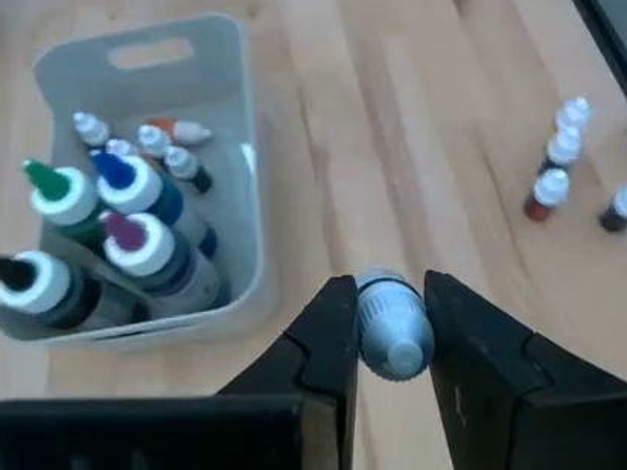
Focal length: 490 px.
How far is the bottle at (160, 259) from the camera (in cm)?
24.1
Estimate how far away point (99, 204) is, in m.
0.263
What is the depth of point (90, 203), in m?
0.256
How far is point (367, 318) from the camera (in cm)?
9.3
